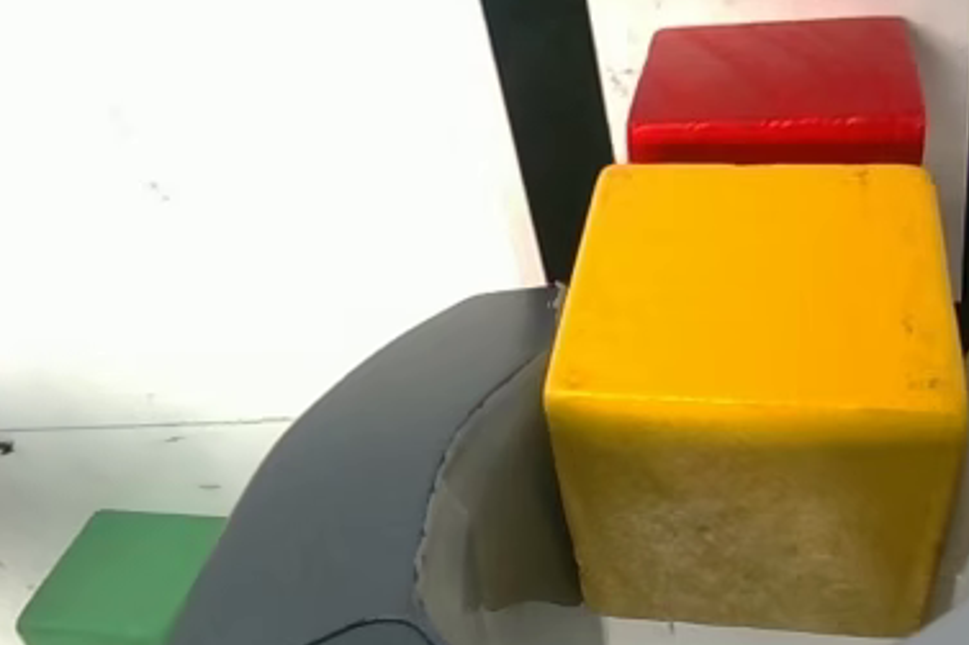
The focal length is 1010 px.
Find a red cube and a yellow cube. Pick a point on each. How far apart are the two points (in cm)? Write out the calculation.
Red cube: at (780, 91), depth ≈ 14.3 cm
Yellow cube: at (759, 376), depth ≈ 9.3 cm
Gap in the image plane ≈ 4.3 cm
Depth gap = 14.3 - 9.3 = 5.0 cm
Straight-line distance = sqrt(gap in the image plane^2 + depth gap^2) = sqrt(4.3^2 + 5.0^2) = 6.6 cm
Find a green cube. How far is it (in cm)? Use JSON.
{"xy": [132, 600], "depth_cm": 24.3}
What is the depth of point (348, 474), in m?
0.09
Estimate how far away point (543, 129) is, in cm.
18.2
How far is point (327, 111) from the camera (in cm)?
18.5
